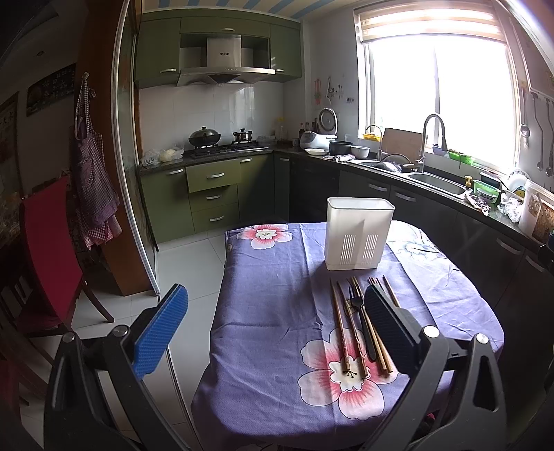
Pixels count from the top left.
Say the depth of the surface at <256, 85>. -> The surface at <256, 85> sits 215.9 cm from the camera.
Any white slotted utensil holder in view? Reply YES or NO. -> YES
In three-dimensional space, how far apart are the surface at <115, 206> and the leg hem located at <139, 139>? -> I don't see a leg hem.
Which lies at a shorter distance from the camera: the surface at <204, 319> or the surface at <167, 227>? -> For the surface at <204, 319> versus the surface at <167, 227>, closer to the camera is the surface at <204, 319>.
